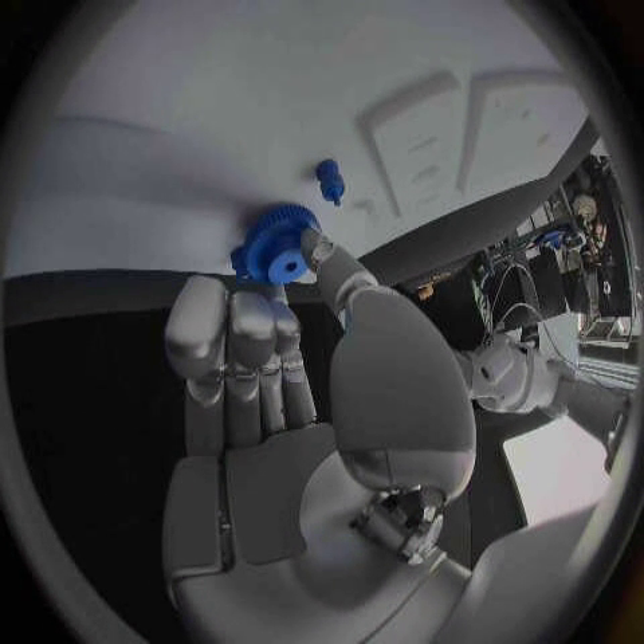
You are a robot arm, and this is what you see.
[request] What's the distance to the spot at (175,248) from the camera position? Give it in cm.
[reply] 10.3 centimetres, roughly.
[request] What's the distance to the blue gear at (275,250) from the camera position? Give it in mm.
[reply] It's about 117 millimetres away.
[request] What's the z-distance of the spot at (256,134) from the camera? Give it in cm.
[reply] Roughly 6.0 centimetres from the viewpoint.
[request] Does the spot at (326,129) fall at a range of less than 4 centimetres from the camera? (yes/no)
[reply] No
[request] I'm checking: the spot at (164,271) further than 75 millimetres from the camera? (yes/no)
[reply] Yes
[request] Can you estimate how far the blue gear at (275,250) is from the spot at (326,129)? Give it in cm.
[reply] Close to 6.8 centimetres.
